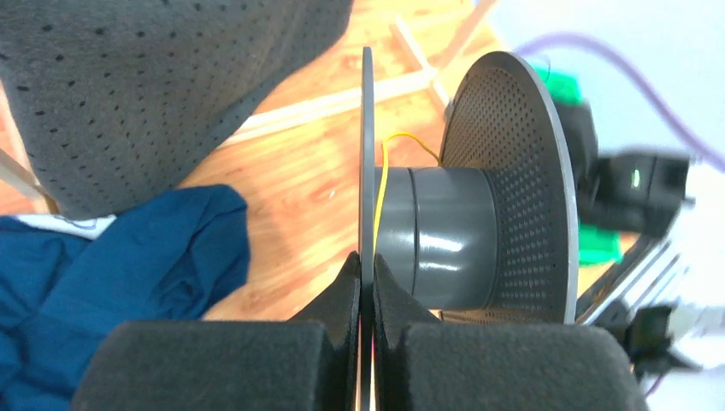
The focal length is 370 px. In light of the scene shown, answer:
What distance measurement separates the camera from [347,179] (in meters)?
0.57

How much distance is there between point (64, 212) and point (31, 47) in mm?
258

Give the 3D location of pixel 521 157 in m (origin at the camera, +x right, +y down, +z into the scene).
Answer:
(0.065, -0.022, 0.157)

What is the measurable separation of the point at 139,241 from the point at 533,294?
1.350 feet

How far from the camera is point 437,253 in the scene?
0.576ft

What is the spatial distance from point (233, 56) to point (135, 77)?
9.1 centimetres

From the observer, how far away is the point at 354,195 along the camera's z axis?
56.2cm

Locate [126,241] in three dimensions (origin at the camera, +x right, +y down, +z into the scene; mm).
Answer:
(-266, 35, 400)

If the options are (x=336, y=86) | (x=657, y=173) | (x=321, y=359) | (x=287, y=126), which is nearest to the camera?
(x=321, y=359)

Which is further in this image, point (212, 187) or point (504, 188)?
point (212, 187)

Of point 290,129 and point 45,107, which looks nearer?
point 45,107

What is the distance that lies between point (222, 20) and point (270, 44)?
0.546 ft

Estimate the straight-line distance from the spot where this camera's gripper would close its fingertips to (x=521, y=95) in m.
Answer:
0.09

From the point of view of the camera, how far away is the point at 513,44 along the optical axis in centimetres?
83.4

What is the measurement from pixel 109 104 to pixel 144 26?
69mm

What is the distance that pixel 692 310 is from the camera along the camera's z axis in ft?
1.57

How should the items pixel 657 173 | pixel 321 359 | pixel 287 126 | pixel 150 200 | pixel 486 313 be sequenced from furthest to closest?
1. pixel 287 126
2. pixel 150 200
3. pixel 657 173
4. pixel 486 313
5. pixel 321 359

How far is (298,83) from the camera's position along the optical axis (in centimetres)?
59.4

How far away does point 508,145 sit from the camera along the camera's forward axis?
0.17 metres

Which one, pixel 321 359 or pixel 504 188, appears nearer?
pixel 321 359

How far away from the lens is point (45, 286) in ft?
1.24

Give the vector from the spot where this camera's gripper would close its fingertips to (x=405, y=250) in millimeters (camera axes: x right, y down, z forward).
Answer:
(18, 1, 22)

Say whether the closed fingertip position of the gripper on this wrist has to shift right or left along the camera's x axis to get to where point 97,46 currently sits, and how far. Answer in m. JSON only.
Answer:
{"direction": "left", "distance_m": 0.141}

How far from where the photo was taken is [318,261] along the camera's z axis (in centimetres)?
51.1

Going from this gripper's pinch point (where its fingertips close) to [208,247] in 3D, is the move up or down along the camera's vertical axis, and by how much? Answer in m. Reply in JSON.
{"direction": "down", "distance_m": 0.026}

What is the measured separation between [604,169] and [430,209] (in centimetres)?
26.3

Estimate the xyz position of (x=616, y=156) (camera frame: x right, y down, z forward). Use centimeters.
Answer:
(23.7, -5.1, 35.0)
